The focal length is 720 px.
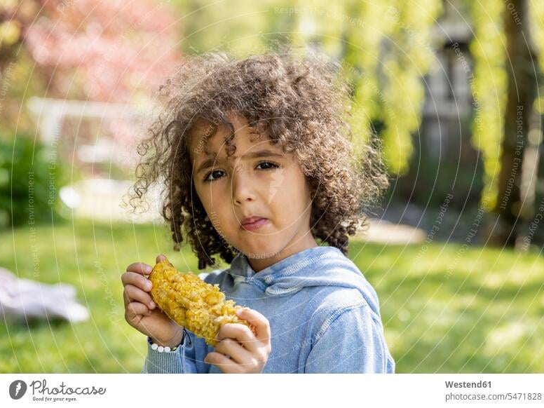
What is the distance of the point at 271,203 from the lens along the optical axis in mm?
1170

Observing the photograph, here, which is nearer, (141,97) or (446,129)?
(141,97)

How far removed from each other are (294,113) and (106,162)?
5.38 meters

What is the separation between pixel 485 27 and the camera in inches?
148

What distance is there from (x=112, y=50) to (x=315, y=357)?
4.68 meters

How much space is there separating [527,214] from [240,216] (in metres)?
3.24

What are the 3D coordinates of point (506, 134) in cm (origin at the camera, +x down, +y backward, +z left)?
(-36, -370, -122)

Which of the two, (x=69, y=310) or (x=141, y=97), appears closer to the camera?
(x=69, y=310)

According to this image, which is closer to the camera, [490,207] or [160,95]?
[160,95]

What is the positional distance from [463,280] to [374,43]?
1203 millimetres

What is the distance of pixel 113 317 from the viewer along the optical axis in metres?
2.50

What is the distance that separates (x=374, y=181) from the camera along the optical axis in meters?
1.51

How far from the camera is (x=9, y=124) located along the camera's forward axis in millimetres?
5631

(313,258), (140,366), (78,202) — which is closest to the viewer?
(313,258)

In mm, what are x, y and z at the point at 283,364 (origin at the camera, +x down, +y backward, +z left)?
(267, -1191, -19)

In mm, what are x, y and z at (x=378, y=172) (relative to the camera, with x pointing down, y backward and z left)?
(-66, -1507, -224)

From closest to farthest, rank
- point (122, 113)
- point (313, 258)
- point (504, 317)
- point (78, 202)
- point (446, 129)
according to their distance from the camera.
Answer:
point (313, 258) < point (504, 317) < point (78, 202) < point (122, 113) < point (446, 129)

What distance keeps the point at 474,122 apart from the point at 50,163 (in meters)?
2.50

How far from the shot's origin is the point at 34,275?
9.91ft

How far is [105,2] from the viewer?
5.04m

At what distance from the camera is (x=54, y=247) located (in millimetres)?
3623

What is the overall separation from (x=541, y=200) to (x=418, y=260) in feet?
3.41

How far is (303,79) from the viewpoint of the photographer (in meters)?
1.29
